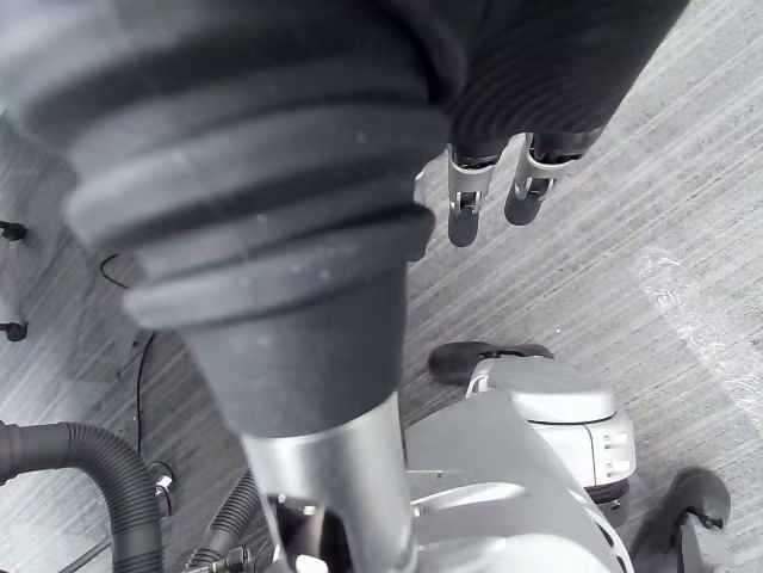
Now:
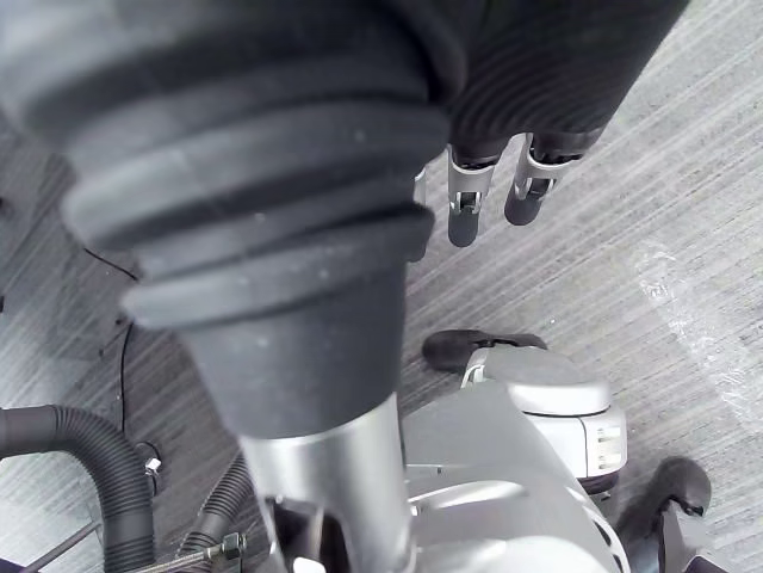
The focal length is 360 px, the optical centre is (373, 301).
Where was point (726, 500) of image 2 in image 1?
[748, 512]
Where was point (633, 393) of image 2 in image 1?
[644, 402]
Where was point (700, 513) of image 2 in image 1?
[720, 526]
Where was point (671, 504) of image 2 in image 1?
[689, 517]
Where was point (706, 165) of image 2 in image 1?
[705, 170]
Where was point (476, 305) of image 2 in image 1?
[480, 316]
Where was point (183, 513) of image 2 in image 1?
[195, 534]
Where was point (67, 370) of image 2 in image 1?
[86, 392]
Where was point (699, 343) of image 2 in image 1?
[709, 348]
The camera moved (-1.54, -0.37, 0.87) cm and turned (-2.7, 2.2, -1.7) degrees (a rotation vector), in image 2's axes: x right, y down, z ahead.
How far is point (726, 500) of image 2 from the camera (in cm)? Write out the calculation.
Same point in image 1: (748, 512)
Lens distortion: too large to triangulate
Estimated depth ≈ 48.6 cm
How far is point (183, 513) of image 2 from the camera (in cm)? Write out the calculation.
Same point in image 1: (195, 534)
Lens distortion: small
With the camera's turn undone = (195, 534) rotated by (2.7, -2.2, 1.7) degrees = (176, 510)
Shift in x = 176 − 183 = -7 px, too small to triangulate
Estimated depth ≈ 82.8 cm
